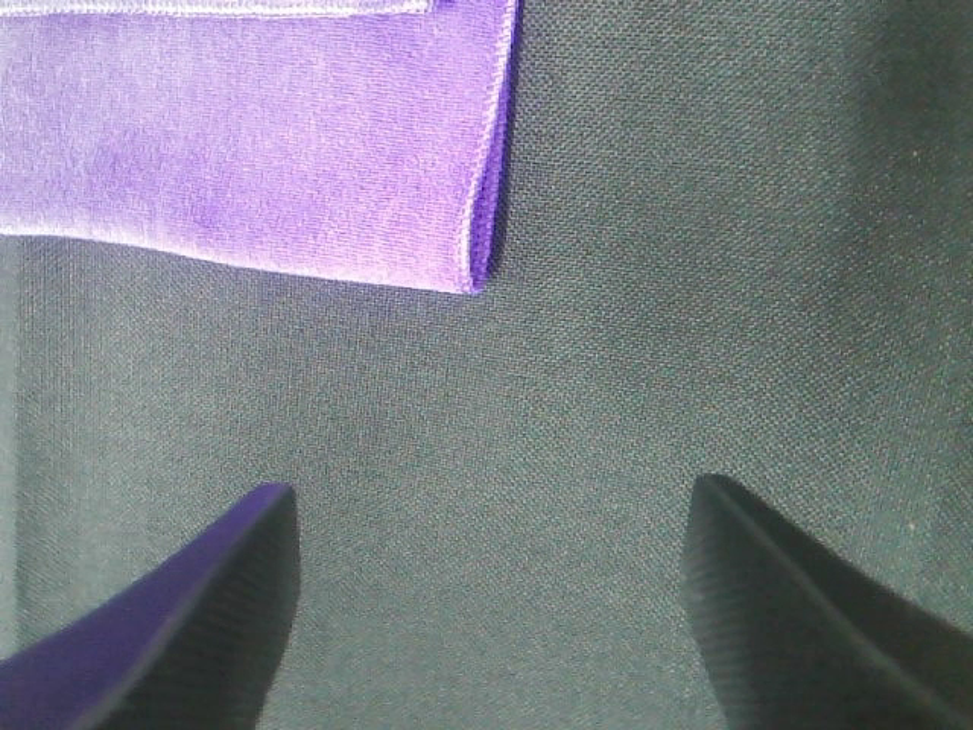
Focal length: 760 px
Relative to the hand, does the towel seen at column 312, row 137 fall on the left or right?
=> left
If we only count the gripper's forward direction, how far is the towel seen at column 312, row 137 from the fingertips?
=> Looks like 6.2 inches.
